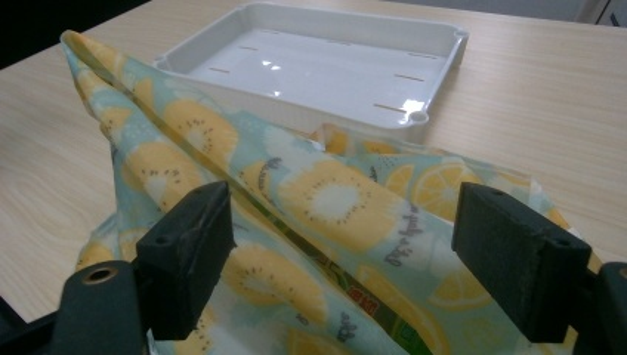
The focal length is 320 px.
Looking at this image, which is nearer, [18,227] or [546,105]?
[18,227]

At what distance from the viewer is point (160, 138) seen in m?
0.15

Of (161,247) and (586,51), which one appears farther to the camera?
(586,51)

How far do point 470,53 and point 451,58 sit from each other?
106 mm

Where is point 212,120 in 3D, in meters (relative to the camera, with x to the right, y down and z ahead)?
(-0.047, -0.027, 0.152)

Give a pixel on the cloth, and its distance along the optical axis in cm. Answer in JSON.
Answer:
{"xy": [326, 200], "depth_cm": 13.1}

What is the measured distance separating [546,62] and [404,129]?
243 millimetres

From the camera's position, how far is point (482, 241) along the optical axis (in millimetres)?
85

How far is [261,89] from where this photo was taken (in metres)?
0.39

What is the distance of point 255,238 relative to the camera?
0.13 metres

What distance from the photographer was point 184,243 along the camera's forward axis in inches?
2.63

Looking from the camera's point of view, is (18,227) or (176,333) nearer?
(176,333)

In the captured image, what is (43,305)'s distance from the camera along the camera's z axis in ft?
0.75

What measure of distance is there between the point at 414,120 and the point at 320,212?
0.18m

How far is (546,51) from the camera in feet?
1.28

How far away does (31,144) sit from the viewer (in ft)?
1.17

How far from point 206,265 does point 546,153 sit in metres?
0.31

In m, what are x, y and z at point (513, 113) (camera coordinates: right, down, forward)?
(0.201, -0.064, 0.320)
